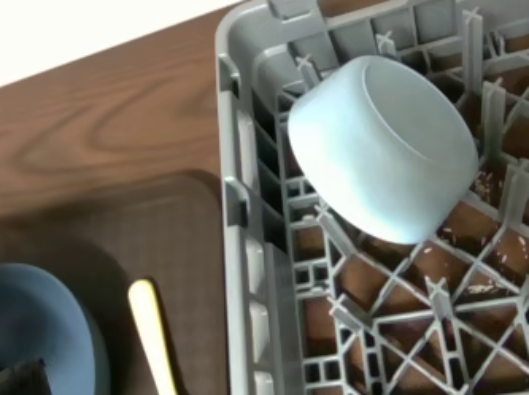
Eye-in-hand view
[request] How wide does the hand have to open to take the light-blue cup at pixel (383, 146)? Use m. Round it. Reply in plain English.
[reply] It measures about 0.10 metres.
